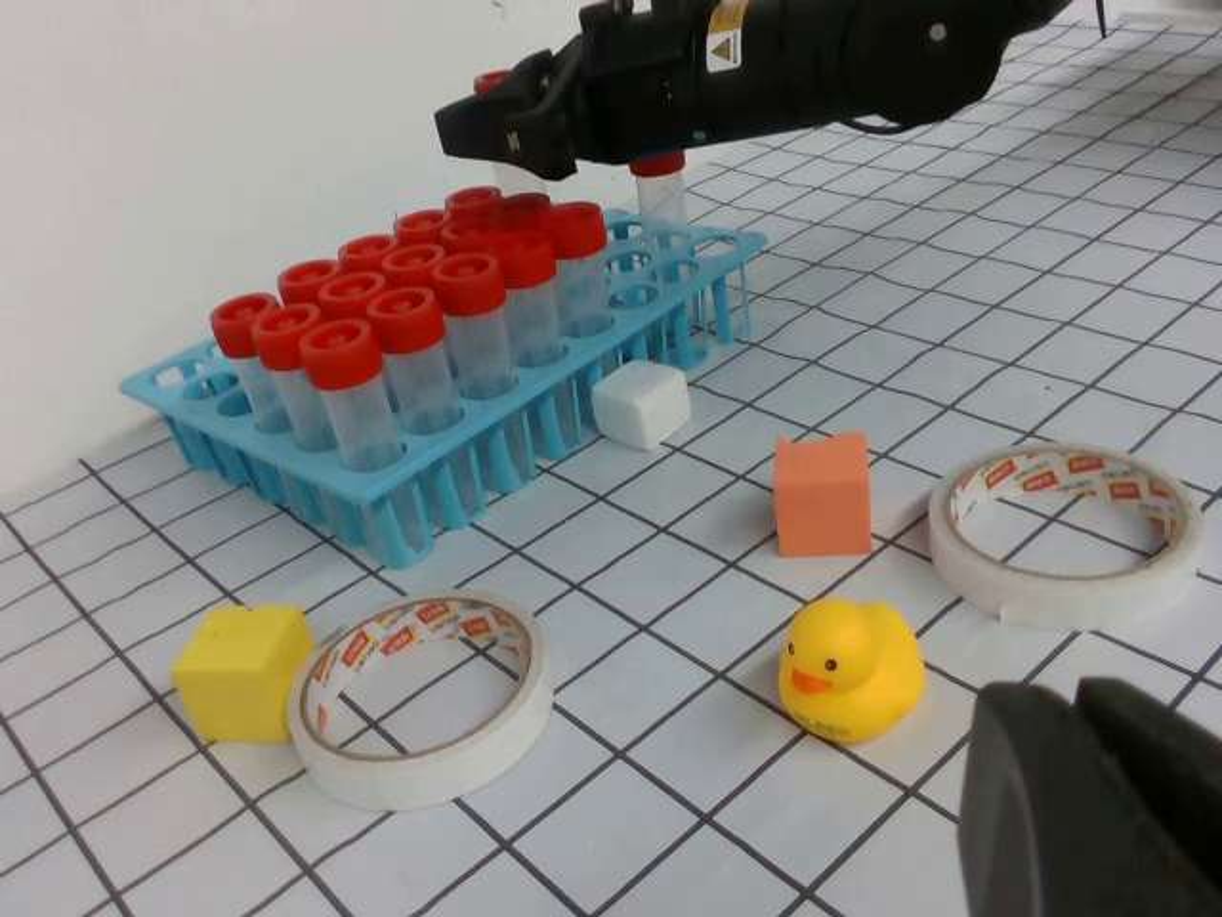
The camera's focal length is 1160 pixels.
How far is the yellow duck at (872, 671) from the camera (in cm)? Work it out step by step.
Physical span ≈ 5.0 cm
Endpoints: (779, 671), (925, 671)
Apparent span = 925 - 779 = 146 px
Depth = focal length × physical span / apparent span = 1160 × 5.0 / 146 = 39.7 cm
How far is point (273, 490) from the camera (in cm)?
56.6
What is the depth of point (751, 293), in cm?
71.4
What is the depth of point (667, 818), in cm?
37.3
